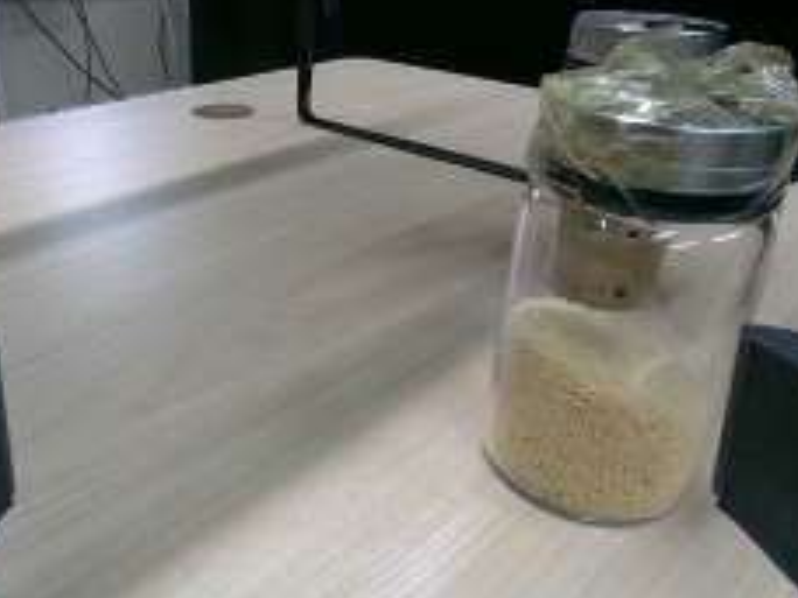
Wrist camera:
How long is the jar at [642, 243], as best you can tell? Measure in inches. 4.4 in.
